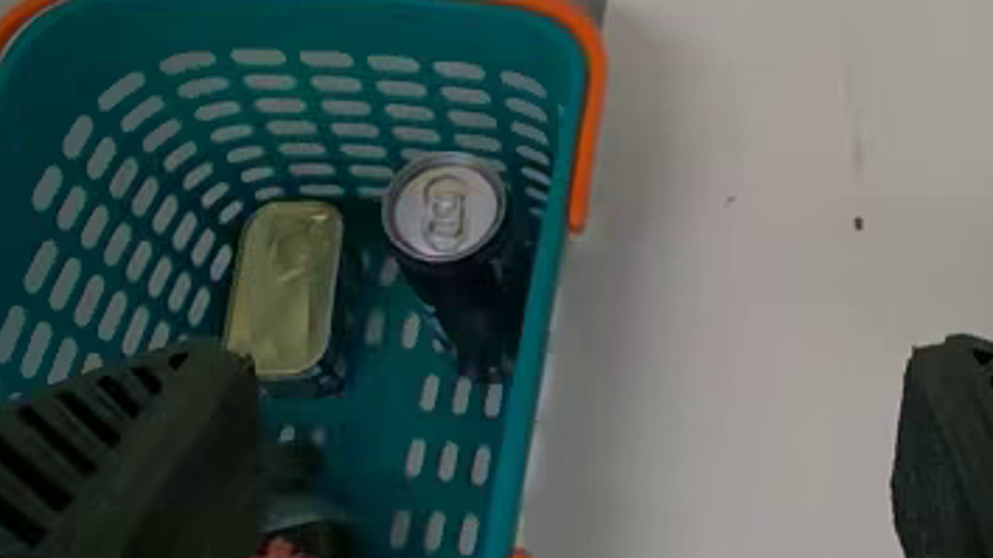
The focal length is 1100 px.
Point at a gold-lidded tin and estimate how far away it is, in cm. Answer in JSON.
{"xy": [287, 321], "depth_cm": 56.8}
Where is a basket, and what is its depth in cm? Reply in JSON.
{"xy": [150, 102], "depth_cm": 54.0}
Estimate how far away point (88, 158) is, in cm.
51.2
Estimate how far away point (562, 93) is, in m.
0.496
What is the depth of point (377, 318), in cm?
62.2
